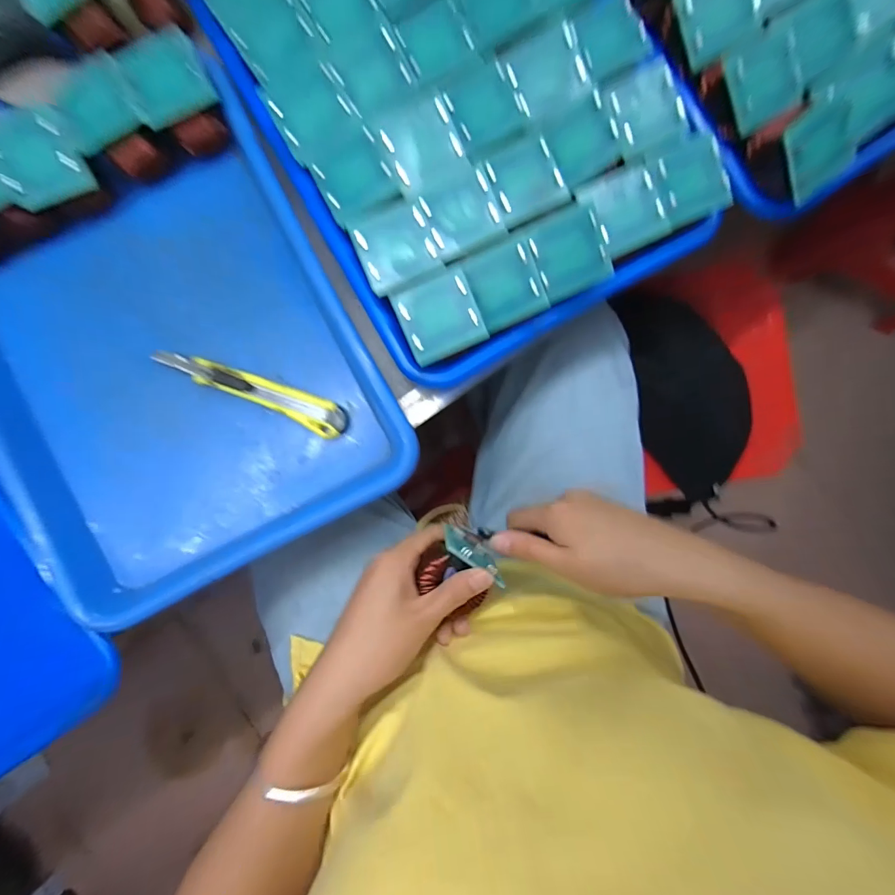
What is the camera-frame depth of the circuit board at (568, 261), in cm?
24.8
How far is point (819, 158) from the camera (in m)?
0.255
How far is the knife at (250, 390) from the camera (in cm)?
28.5
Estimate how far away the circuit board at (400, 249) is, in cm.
24.8
